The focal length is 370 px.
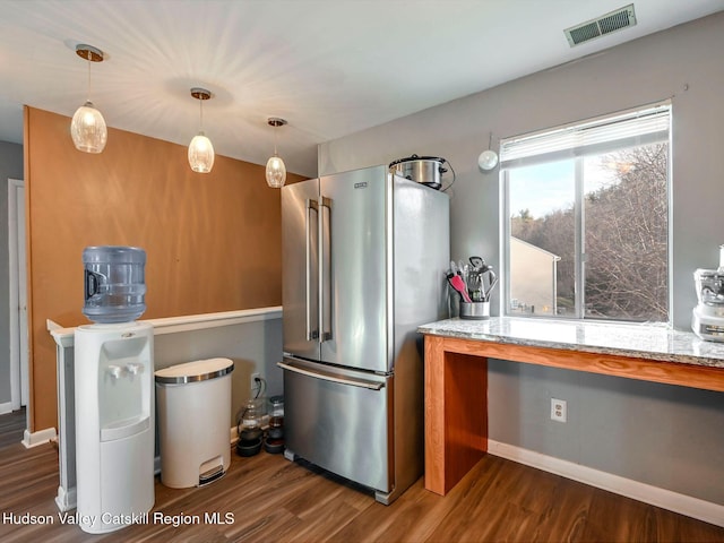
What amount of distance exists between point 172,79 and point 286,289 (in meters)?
1.53

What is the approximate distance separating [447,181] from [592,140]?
36.4 inches

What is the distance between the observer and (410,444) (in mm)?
2131

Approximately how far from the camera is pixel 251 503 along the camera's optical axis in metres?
1.99

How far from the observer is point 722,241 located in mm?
1773

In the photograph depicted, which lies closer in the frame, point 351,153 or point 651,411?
point 651,411

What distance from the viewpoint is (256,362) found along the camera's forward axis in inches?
112

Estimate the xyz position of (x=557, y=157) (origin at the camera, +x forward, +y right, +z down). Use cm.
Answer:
(235, 125, -73)

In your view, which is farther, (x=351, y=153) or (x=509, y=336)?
(x=351, y=153)

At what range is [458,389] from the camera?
2.17 meters

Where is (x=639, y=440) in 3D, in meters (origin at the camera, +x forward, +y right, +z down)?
(1.97, 1.50, 0.91)

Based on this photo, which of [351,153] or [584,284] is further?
[351,153]

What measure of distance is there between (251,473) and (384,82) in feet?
8.75

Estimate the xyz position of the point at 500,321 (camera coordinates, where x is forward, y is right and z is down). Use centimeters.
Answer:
(231, 88, 32)

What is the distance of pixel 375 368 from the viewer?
2.01 m

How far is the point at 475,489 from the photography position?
6.89ft

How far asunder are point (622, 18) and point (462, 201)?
1263mm

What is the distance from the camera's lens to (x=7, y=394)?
3316mm

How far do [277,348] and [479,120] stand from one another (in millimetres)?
2324

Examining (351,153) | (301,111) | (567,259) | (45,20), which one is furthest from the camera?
(351,153)

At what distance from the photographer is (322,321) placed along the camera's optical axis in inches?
85.3

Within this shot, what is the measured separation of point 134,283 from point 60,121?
1707 millimetres

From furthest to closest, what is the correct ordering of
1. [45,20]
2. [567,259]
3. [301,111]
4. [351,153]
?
[351,153] > [301,111] > [567,259] > [45,20]
